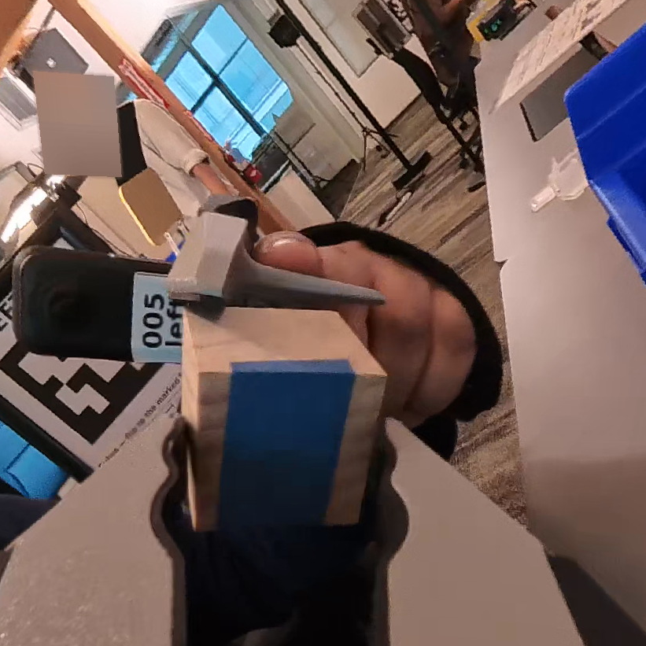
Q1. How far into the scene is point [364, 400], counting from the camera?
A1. Roughly 13.0 centimetres.

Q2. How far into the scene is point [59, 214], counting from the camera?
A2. Roughly 84.3 centimetres.

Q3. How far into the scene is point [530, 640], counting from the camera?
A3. Roughly 7.4 centimetres.

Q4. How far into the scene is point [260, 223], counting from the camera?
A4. Roughly 488.8 centimetres.

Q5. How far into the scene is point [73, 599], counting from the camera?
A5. Roughly 7.6 centimetres.

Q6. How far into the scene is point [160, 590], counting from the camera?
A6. Roughly 7.9 centimetres.

